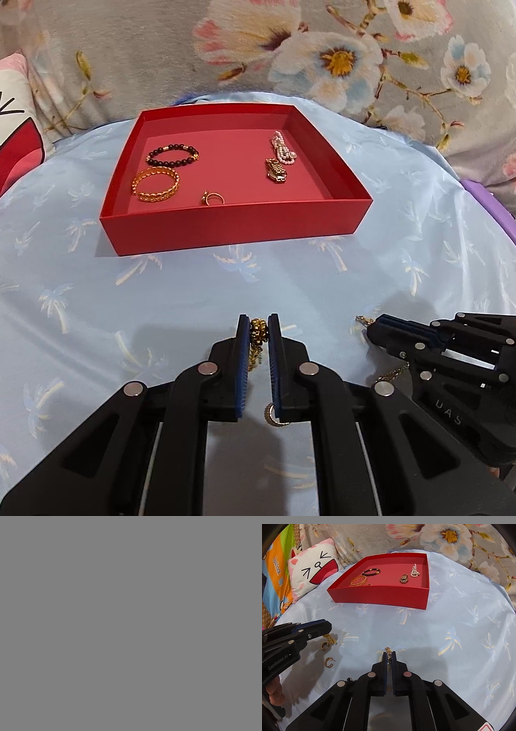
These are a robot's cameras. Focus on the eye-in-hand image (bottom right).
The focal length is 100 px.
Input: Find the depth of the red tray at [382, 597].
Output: about 0.183 metres
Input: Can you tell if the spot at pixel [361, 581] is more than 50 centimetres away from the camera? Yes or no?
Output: no
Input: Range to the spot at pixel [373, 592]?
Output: about 0.176 metres
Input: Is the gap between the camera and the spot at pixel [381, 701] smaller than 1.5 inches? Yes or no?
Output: no
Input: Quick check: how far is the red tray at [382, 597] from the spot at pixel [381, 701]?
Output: about 0.172 metres
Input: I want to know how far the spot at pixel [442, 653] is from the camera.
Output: about 0.122 metres
